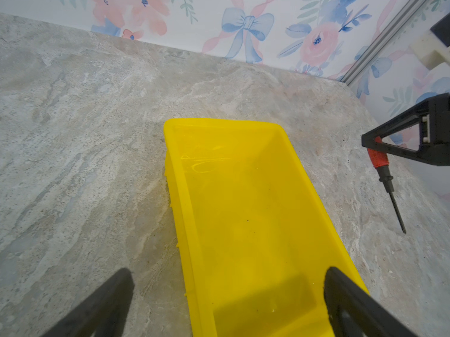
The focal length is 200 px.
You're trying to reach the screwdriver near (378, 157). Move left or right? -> right
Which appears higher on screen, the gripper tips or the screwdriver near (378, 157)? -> the screwdriver near (378, 157)
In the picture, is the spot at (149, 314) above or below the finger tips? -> below
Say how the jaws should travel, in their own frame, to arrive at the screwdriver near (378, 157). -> 202 mm right, 25 mm down, 176 mm forward
